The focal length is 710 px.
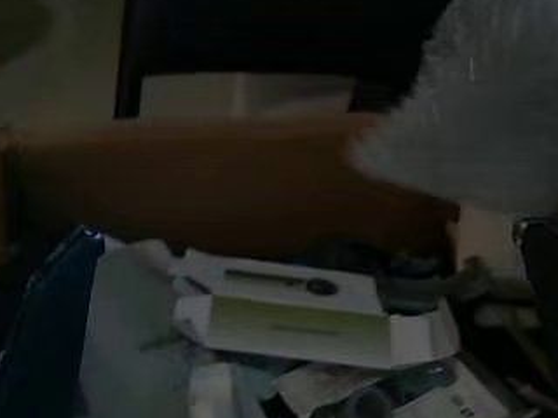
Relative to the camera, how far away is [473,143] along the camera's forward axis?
330mm

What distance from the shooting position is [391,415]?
1.453 ft

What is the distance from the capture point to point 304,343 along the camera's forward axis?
1.521 feet

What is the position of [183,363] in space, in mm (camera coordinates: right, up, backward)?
(-59, -95, -452)

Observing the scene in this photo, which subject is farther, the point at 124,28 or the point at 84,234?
the point at 124,28

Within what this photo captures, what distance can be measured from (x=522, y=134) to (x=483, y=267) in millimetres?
257

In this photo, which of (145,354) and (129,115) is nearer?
(145,354)

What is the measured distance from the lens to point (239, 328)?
467 mm

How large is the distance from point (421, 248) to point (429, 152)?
11.40 inches

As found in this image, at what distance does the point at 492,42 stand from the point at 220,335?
25.9 centimetres

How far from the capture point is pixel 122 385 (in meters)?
0.43

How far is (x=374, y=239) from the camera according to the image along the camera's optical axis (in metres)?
0.61

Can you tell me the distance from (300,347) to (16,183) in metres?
0.21

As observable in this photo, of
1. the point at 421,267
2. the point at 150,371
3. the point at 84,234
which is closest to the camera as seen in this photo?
the point at 84,234

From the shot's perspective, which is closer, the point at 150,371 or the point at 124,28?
the point at 150,371

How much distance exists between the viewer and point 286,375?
0.46 m

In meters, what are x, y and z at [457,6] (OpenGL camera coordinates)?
(0.078, 0.089, -0.308)

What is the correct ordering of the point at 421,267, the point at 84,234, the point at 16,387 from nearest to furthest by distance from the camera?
the point at 16,387 → the point at 84,234 → the point at 421,267

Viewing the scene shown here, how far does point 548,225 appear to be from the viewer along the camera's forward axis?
107mm

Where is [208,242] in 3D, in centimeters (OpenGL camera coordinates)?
(-5.4, -2.5, -55.5)

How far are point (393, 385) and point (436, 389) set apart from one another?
0.03 meters

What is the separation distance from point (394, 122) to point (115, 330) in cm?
21.9

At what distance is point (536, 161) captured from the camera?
325 mm
